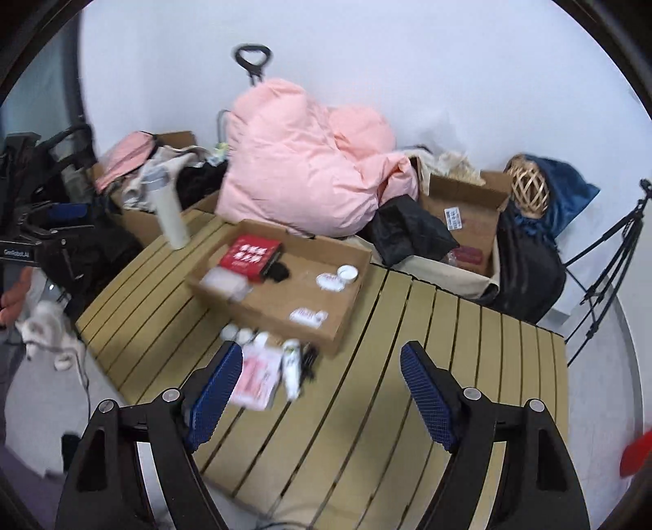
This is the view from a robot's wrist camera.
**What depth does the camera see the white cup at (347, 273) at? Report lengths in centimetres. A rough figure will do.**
Around 51 cm.

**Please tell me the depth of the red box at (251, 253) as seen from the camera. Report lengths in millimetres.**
The depth is 530 mm.

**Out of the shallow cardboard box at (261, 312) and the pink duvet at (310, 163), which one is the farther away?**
The pink duvet is more distant.

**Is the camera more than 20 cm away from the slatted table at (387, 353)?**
yes

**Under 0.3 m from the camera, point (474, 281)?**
no

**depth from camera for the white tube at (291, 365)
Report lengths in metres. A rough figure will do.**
Maybe 0.37 m.

